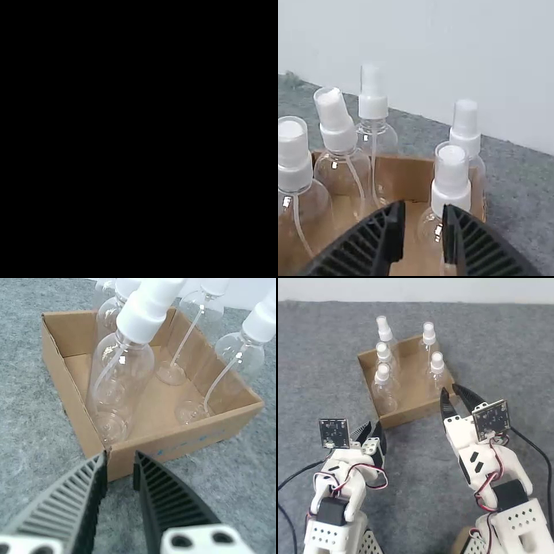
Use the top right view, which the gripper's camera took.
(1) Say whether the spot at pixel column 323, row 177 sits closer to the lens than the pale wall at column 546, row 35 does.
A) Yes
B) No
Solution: A
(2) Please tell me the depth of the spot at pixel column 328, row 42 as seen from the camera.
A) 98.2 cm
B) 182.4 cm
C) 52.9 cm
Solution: C
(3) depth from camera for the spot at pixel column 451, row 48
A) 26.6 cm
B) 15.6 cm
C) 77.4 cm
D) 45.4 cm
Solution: D
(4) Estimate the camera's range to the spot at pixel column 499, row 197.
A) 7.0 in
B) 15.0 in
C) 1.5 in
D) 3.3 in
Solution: B
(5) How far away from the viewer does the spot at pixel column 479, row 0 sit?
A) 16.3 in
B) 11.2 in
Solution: A
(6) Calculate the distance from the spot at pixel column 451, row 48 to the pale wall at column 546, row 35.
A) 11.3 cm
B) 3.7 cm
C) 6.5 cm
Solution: A
